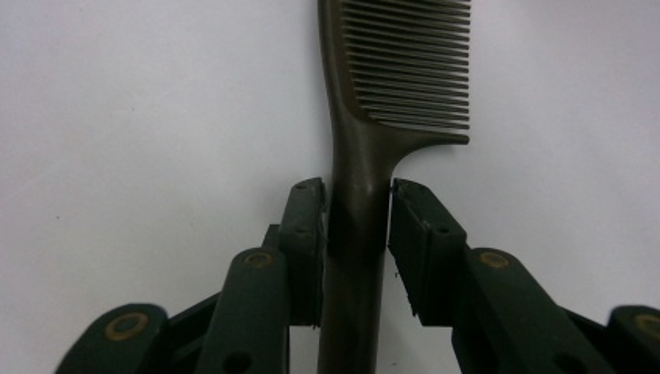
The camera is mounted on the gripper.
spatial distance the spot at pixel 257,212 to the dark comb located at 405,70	6 centimetres.
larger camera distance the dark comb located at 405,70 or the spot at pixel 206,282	The spot at pixel 206,282.
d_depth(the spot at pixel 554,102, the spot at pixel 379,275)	3 centimetres.
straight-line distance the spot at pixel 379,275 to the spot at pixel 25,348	12 centimetres.
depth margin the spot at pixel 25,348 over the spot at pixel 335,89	2 centimetres.
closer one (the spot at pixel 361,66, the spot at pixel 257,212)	The spot at pixel 361,66.
